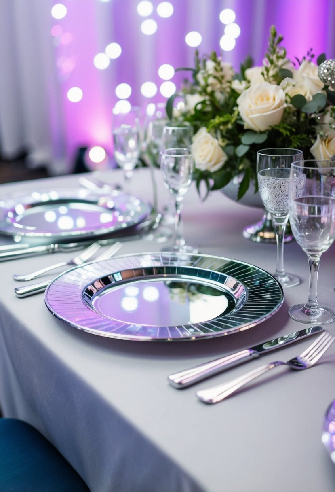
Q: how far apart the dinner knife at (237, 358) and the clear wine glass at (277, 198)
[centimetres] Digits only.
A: 29.7
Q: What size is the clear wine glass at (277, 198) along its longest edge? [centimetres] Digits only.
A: 20.4
